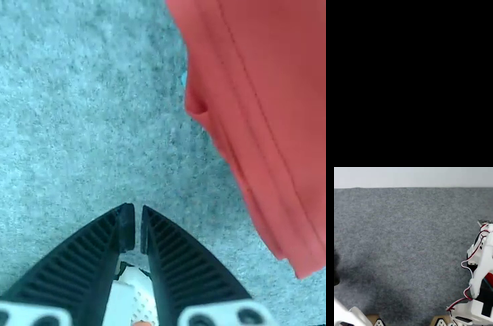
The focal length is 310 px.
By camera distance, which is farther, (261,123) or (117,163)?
(117,163)

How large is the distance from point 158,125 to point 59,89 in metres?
0.061

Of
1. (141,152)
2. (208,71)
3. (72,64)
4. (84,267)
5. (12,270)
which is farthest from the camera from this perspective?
(12,270)

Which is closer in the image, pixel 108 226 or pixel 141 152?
pixel 108 226

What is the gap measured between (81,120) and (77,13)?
60 millimetres

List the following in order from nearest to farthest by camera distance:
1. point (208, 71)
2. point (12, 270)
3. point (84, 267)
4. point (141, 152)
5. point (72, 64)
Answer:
point (84, 267) → point (208, 71) → point (72, 64) → point (141, 152) → point (12, 270)

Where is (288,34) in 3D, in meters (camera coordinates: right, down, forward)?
(0.043, -0.044, 0.106)

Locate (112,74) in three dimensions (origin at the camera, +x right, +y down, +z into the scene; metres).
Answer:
(-0.028, -0.049, 0.170)

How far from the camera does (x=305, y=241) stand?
0.452ft

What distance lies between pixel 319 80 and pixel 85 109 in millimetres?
125

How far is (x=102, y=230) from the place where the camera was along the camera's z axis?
11.4cm

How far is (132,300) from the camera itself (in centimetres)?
25.1

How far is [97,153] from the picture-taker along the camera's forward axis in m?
0.198

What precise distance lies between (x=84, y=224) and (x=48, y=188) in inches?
1.55

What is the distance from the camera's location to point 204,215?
224 millimetres

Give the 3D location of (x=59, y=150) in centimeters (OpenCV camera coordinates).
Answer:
(-6.8, -0.8, 19.9)

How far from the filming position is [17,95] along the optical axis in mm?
180

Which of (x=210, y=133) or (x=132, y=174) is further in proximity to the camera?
(x=132, y=174)

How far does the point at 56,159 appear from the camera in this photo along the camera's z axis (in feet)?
0.664

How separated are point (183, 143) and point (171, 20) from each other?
71mm

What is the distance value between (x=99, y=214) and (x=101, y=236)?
118mm

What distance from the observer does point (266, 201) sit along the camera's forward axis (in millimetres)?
129

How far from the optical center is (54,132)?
19.2 cm
